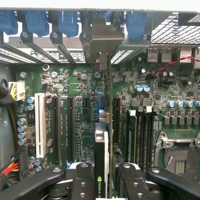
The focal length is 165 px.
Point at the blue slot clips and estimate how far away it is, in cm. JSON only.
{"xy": [36, 21], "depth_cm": 9.7}
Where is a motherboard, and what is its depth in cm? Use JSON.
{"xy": [86, 104], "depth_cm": 21.7}
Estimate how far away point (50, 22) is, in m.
0.105
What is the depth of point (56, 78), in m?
0.221
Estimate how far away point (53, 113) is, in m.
0.222
